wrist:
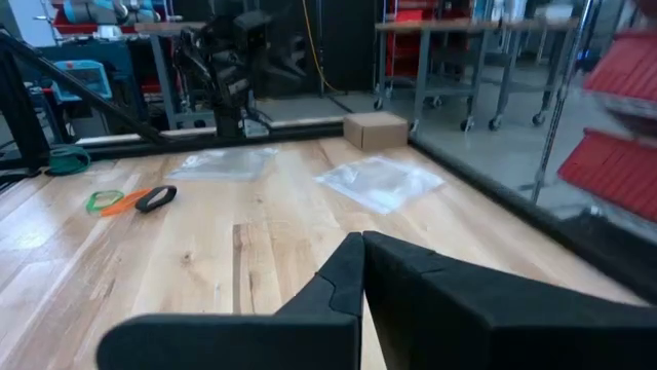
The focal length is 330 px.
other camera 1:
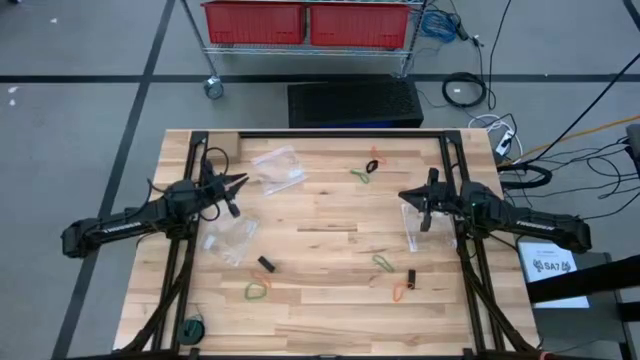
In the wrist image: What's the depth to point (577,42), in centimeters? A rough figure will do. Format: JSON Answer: {"estimate_cm": 116}
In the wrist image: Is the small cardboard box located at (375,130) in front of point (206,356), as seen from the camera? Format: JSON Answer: {"estimate": false}
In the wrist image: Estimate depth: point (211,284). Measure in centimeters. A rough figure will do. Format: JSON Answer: {"estimate_cm": 33}
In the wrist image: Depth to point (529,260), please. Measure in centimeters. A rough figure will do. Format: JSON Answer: {"estimate_cm": 36}
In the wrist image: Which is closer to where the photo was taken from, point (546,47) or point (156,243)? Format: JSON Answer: {"estimate": "point (156,243)"}
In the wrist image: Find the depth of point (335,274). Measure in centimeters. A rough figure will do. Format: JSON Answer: {"estimate_cm": 7}
